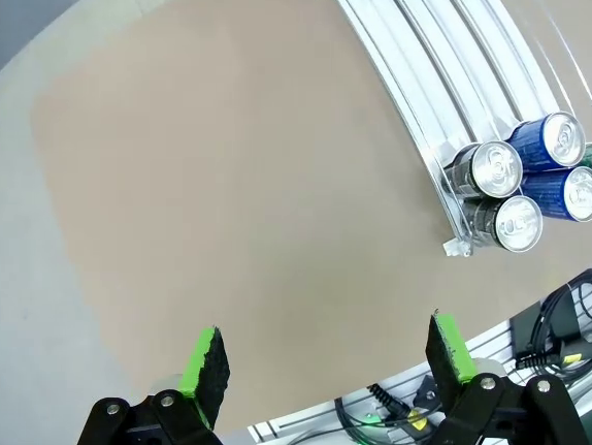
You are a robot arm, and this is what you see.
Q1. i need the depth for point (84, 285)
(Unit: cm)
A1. 49.1cm

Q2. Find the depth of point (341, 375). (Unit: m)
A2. 0.458m

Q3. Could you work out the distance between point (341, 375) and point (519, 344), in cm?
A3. 34.7cm

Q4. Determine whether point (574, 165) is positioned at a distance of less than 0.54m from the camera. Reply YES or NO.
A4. YES

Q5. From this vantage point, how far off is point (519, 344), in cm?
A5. 55.3cm

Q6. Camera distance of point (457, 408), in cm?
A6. 8.4cm

